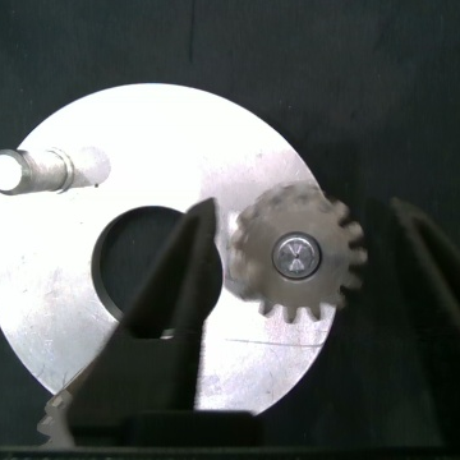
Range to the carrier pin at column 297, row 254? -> 0.114m
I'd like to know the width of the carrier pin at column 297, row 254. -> 0.013m
